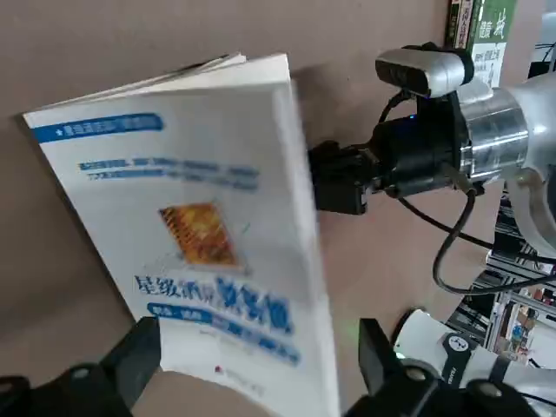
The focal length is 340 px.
Does the book at column 180, row 168 appear on the left or right relative to the tool tip?
left
vertical gripper-frame offset to the book at column 180, row 168?
0.071 meters up
distance camera the book at column 180, row 168
~0.179 meters
